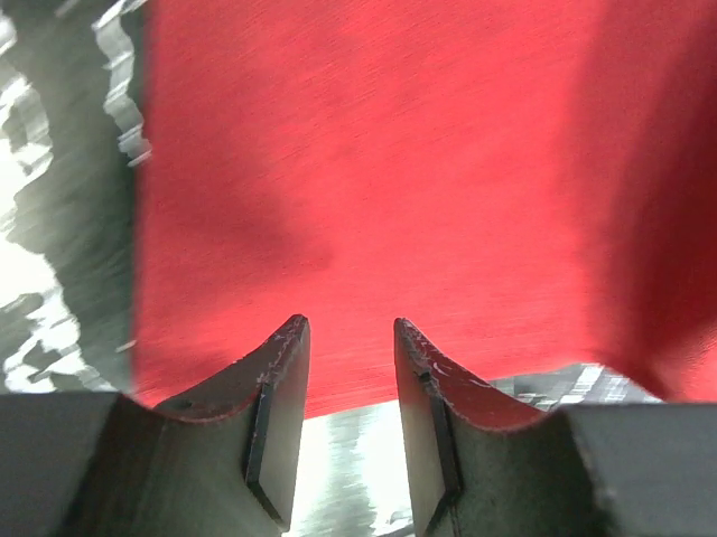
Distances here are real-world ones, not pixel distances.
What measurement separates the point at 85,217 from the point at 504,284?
191 millimetres

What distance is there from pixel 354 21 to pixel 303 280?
9.4 centimetres

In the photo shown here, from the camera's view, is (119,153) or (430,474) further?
(119,153)

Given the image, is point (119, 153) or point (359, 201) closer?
point (119, 153)

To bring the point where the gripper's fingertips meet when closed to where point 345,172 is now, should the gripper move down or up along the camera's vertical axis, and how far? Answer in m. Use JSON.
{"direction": "up", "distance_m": 0.057}

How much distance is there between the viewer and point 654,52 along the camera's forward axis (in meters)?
0.212

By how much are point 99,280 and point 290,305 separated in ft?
0.221

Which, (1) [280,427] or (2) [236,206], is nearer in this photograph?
(1) [280,427]

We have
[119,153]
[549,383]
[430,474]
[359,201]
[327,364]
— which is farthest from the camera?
[549,383]

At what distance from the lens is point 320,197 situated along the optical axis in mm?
163

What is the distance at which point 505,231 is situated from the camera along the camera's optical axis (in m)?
0.219

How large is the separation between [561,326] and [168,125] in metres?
0.247

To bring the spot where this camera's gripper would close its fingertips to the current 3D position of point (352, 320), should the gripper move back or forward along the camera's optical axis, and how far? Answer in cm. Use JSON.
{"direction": "forward", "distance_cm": 4.3}

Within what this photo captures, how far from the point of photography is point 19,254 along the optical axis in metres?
0.124

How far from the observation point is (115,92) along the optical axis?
0.395 feet

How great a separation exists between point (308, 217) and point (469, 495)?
4.77 inches

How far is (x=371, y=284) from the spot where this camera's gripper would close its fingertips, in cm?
4.4

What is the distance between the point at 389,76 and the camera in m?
0.158

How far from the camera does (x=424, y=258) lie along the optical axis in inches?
7.84

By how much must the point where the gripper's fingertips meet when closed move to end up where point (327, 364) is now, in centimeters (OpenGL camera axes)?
(-1.3, -2.2, -4.6)

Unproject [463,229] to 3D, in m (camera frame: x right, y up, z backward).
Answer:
(0.048, 0.020, -0.204)

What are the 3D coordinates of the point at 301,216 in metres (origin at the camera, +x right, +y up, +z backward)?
(-0.022, 0.021, -0.162)

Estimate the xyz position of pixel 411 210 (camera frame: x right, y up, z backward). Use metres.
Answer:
(0.022, 0.026, -0.185)

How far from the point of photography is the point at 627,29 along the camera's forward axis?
0.664ft

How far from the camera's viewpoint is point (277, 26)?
13.4 cm

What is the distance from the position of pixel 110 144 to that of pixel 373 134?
88mm

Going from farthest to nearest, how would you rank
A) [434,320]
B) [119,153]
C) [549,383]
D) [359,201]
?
1. [549,383]
2. [434,320]
3. [359,201]
4. [119,153]
